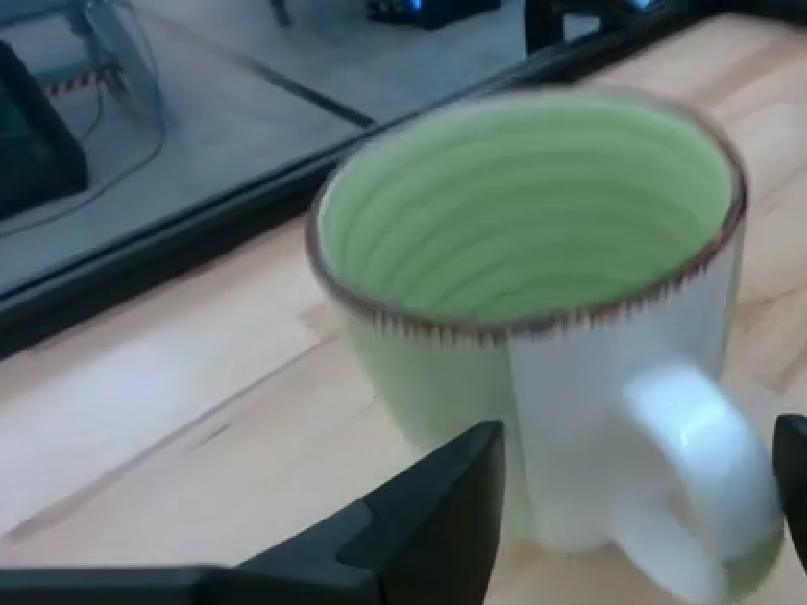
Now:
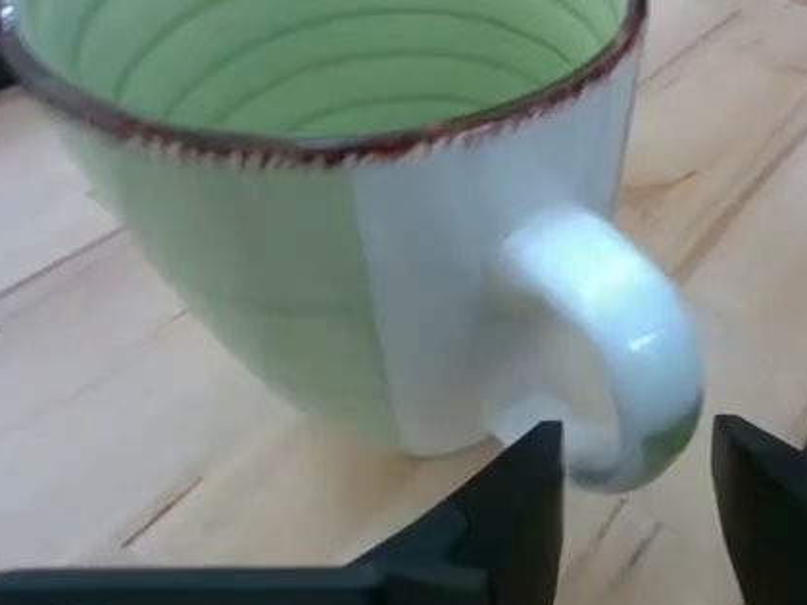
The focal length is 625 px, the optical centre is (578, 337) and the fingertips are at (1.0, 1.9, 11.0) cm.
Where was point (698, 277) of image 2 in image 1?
[800, 382]
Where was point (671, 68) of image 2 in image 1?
[777, 193]
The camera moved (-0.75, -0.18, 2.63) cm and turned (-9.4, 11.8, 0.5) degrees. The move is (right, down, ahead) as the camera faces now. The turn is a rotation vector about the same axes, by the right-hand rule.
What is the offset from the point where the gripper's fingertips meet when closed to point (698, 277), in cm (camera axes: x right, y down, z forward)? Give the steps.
In image 1: (800, 382)
Lens distortion: small
With the camera's turn undone = (800, 382) rotated by (9.4, -11.8, -0.5) degrees = (663, 278)
Parallax in x = 663 - 698 = -35 px
Pixels from centre = 663 - 578 = 85 px
Depth = (focal length * move right - pixels from centre * move ahead) / parallax = (625 * (-0.75) - 85 * 2.63) / (-35) = (-468.75 - 223.55) / (-35) = -692.3 / (-35) = 19.8 cm
Right of the camera = (x - centre x) * depth / focal length = (698 - 578) * 19.8 / 625 = 3.8 cm
Down from the camera = (y - centre y) * depth / focal length = (277 - 337) * 19.8 / 625 = -1.9 cm
Offset = (right, down, depth) - fingertips = (3.8, -1.9, 19.8) - (1.0, 1.9, 11.0) = (2.8, -3.8, 8.8) cm
Would closing now pinch that exact spot? no
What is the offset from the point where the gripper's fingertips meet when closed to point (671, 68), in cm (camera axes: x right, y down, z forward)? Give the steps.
In image 1: (777, 193)
Lens distortion: small
With the camera's turn undone = (777, 193) rotated by (9.4, -11.8, -0.5) degrees = (647, 87)
Parallax in x = 647 - 671 = -24 px
Pixels from centre = 647 - 578 = 69 px
Depth = (focal length * move right - pixels from centre * move ahead) / parallax = (625 * (-0.75) - 69 * 2.63) / (-24) = (-468.75 - 181.47) / (-24) = -650.22 / (-24) = 27.1 cm
Right of the camera ≈ 4.1 cm
Down from the camera ≈ -11.8 cm
Offset = (right, down, depth) - fingertips = (4.1, -11.8, 27.1) - (1.0, 1.9, 11.0) = (3.1, -13.7, 16.1) cm
Would closing now pinch that exact spot? no
